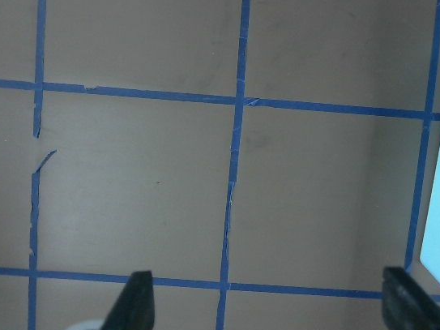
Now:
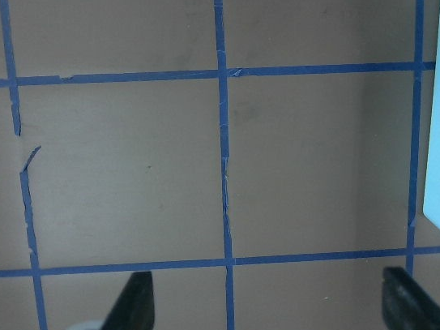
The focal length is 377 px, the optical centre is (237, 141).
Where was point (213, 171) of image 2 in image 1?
[219, 194]
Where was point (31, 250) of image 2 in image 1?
[31, 251]
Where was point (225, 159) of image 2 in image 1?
[232, 183]
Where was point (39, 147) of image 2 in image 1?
[54, 151]
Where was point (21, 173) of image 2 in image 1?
[33, 174]
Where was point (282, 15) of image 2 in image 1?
[302, 53]
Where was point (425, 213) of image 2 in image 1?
[421, 260]
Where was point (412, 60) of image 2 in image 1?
[422, 109]
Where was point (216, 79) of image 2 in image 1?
[233, 106]
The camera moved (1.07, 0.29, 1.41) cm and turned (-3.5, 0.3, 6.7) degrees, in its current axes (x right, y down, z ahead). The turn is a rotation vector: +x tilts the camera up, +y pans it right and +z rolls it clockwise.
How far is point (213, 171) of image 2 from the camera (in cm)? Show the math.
Match in image 1: (219, 194)
Lens distortion: small
With the camera's turn undone = (219, 194) rotated by (3.5, -0.3, -6.7) degrees = (222, 173)
Shift in x = 222 - 213 = 9 px, too small to triangulate
Depth ≈ 46.7 cm
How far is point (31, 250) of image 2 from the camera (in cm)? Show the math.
Match in image 1: (31, 251)
Lens distortion: small
With the camera's turn undone = (31, 251) rotated by (3.5, -0.3, -6.7) degrees = (45, 250)
Shift in x = 45 - 31 = 14 px
Pixels from centre = 45 - 237 = -192 px
Depth = (focal length × move right - pixels from centre × move ahead) / shift = (377 × 1.07 - (-192) × 1.41) / 14 = (403.39 - (-270.72)) / 14 = 674.11 / 14 = 48.2 cm
